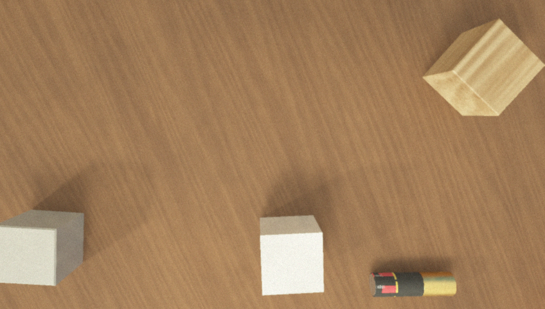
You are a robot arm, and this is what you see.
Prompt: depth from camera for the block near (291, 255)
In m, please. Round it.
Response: about 0.19 m

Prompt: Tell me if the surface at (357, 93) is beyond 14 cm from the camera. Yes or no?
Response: yes

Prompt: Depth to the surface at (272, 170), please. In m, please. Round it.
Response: about 0.22 m

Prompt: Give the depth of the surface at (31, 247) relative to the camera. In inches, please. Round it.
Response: about 7 in

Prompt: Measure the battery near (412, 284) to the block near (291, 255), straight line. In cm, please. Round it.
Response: about 8 cm

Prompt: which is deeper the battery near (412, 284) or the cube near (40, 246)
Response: the battery

